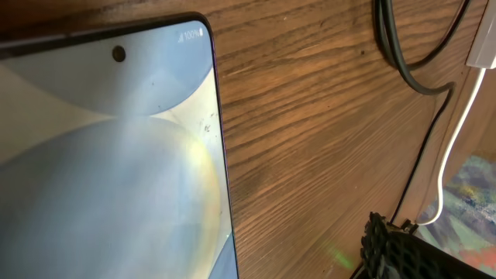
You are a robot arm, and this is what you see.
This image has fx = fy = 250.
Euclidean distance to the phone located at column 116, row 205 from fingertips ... 4.6 centimeters
